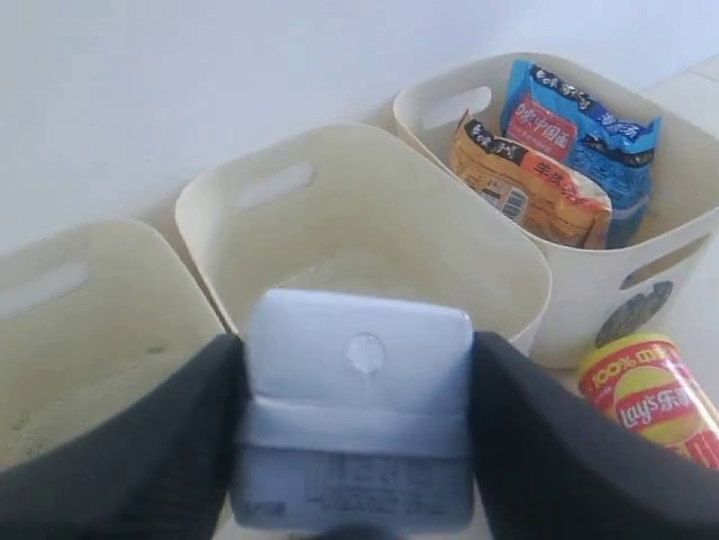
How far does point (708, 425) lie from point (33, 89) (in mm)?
436

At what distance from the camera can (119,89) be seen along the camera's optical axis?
1.153 ft

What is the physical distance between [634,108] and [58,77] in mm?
411

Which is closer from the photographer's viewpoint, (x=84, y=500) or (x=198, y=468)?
(x=84, y=500)

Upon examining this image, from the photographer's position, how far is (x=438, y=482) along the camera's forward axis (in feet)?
0.340

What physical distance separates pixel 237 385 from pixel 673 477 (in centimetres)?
7.2

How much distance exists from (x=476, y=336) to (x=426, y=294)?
14.29 inches

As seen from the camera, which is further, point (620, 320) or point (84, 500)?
point (620, 320)

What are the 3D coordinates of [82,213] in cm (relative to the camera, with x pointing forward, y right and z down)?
(38.4, -18.9, -2.2)

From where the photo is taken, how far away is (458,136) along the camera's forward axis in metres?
0.455

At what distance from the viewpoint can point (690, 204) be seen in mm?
425

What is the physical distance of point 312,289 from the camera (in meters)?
0.500

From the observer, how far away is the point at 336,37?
42.0 centimetres

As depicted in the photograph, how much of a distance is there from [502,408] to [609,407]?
30.7 cm

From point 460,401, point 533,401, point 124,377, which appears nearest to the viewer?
point 533,401

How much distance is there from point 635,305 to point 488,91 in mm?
257

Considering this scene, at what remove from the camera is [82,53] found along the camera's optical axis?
1.076 feet

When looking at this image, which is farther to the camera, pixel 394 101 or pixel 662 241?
pixel 394 101

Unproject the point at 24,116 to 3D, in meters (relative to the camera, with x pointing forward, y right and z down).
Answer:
(0.329, -0.196, -0.076)

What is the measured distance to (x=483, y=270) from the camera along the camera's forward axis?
37.0 centimetres

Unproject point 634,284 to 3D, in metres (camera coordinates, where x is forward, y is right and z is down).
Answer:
(0.369, 0.183, 0.026)

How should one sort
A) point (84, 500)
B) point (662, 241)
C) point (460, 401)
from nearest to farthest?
point (84, 500), point (460, 401), point (662, 241)

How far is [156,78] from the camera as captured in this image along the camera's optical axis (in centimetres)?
36.1
